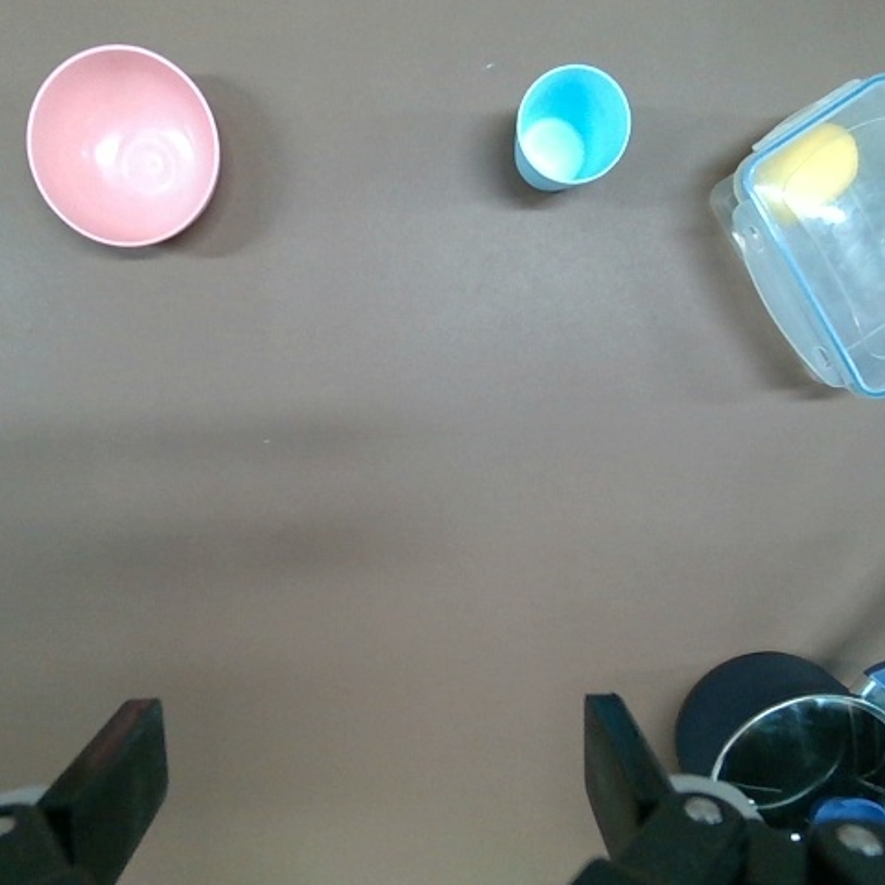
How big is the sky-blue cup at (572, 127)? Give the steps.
Actual size ≈ 8.9 cm
Opposite edges: (572, 65), (572, 185)
Apparent size = 185 - 65 = 120 px
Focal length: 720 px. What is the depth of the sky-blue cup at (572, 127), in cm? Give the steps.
Distance from the camera = focal length * actual size / apparent size = 720 * 8.9 / 120 = 53.4 cm
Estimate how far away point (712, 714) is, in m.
0.587
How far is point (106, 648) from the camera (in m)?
0.614
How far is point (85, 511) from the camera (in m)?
0.594
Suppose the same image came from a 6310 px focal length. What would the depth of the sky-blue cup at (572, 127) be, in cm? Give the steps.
Distance from the camera = focal length * actual size / apparent size = 6310 * 8.9 / 120 = 468.0 cm
